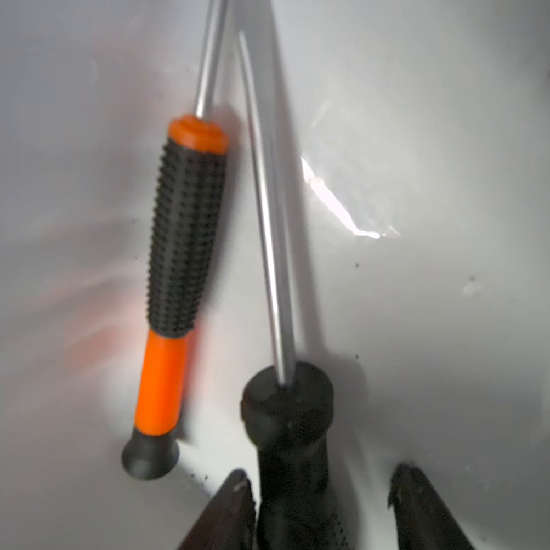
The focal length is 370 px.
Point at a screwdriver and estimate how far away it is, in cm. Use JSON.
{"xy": [197, 140], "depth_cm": 7.3}
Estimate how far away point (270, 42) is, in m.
0.071
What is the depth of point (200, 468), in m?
0.117
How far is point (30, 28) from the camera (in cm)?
5.6
